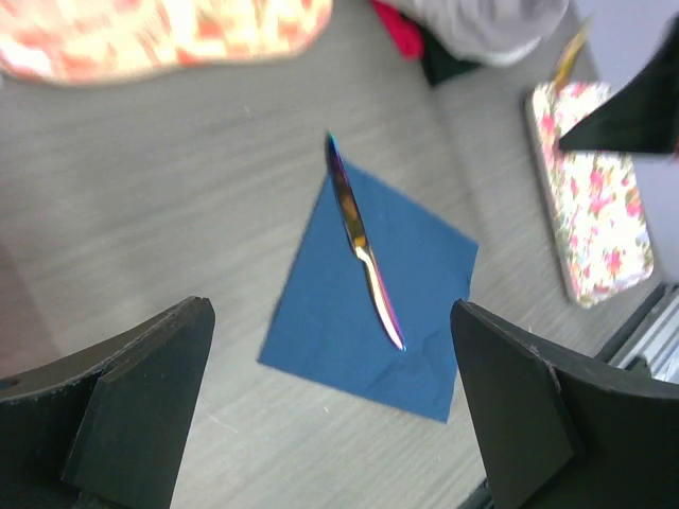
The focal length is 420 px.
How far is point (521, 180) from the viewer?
20.66 inches

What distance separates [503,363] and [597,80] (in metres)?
0.717

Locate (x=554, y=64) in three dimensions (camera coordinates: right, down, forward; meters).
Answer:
(0.306, -0.276, 0.589)

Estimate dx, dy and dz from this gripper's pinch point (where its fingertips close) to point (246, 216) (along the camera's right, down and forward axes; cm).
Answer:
(-7.4, -5.1, 19.6)

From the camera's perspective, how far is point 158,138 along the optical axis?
1.039ft

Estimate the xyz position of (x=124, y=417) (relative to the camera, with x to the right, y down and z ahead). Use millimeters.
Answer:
(-46, 34, 87)

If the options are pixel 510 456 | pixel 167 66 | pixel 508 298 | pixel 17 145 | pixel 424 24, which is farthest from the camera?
pixel 508 298

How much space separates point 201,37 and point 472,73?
1.069 feet

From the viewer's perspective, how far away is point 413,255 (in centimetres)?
42.4

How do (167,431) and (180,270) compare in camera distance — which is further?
(180,270)

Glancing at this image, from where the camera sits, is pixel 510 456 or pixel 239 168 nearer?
pixel 510 456

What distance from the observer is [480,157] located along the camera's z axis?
0.491 m

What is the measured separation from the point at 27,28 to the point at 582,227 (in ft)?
2.066

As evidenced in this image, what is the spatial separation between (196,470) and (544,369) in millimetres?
299

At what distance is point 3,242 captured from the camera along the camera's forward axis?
264mm

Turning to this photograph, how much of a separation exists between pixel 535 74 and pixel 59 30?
0.546 meters

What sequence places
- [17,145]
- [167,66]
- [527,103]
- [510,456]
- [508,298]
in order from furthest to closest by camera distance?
[527,103]
[508,298]
[167,66]
[17,145]
[510,456]

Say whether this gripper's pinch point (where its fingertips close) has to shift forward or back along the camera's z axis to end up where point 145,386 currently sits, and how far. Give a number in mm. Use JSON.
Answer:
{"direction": "back", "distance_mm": 52}

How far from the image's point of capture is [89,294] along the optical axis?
284 mm

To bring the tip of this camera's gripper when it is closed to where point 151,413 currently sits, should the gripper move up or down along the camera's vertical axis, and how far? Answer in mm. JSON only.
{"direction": "down", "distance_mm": 20}

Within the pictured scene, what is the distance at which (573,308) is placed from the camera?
1.809ft

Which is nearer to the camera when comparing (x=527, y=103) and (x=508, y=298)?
(x=508, y=298)

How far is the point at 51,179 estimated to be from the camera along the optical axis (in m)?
0.280

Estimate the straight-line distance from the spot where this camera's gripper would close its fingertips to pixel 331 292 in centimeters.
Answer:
22.6

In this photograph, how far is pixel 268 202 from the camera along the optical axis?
35.6cm

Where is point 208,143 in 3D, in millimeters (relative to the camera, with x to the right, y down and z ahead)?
(-107, -91, 336)

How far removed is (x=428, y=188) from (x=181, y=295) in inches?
10.68
